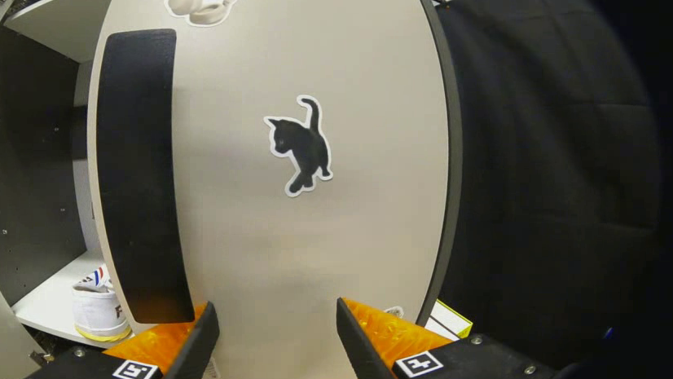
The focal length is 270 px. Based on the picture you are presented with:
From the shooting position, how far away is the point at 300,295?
163mm

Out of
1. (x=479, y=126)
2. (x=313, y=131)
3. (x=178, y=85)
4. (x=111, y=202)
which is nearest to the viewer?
(x=111, y=202)

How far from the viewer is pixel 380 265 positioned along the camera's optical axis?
190mm

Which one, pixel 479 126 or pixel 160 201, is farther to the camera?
pixel 479 126

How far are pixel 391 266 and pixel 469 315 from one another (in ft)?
3.06

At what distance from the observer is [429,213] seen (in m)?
0.21

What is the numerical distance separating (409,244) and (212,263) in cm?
14.7

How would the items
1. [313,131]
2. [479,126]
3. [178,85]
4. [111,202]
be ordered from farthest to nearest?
[479,126], [313,131], [178,85], [111,202]

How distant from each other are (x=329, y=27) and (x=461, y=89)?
0.94 m

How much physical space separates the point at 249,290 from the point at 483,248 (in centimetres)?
92.3

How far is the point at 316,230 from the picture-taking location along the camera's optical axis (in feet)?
0.52

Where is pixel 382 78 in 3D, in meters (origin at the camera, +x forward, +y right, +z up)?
(0.165, 0.036, 0.085)

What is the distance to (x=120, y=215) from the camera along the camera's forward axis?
0.08 meters

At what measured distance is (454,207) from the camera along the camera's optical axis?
0.728 feet

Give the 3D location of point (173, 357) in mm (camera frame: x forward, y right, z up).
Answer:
(71, -61, -82)

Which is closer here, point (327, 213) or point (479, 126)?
point (327, 213)

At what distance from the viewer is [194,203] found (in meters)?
0.12

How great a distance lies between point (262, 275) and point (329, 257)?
0.150 ft

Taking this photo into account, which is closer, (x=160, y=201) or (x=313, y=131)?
(x=160, y=201)

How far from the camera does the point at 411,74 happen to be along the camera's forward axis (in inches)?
6.97

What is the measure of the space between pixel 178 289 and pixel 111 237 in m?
0.04

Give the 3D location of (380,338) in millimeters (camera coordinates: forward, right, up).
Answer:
(102, 26, -78)

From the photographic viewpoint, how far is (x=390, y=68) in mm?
167
